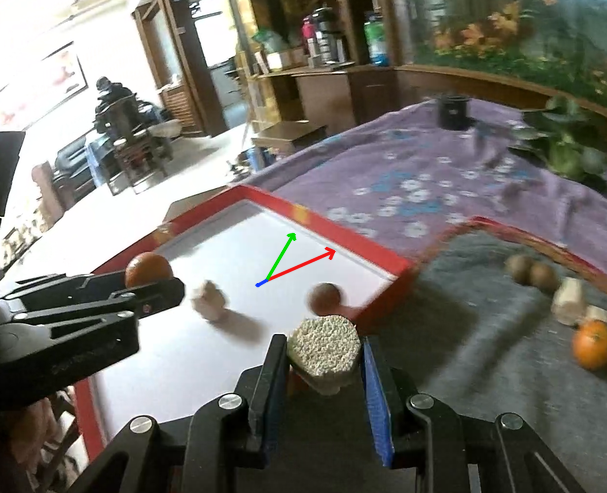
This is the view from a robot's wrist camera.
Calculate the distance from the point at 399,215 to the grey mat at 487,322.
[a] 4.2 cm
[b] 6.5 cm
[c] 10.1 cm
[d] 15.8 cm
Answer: d
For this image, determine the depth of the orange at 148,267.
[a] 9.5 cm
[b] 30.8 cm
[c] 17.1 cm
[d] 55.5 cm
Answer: c
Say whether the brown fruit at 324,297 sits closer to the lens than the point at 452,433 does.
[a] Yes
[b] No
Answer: b
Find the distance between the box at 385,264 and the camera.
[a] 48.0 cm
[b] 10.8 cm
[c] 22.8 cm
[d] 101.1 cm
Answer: c
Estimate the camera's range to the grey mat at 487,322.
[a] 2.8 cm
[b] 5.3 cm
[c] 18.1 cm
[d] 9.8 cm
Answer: c
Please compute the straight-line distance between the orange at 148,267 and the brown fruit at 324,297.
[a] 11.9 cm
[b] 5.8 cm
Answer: a
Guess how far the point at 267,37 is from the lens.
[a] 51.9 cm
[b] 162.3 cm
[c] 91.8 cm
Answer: b
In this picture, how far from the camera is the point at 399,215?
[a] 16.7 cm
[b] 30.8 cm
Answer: b
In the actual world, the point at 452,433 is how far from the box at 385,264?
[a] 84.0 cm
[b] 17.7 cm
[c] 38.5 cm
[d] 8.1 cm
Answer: b
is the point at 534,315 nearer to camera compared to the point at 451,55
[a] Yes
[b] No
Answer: a
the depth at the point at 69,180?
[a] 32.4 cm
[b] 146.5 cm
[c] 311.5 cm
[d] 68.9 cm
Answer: c
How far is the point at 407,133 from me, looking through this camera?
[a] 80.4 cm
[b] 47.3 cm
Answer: b
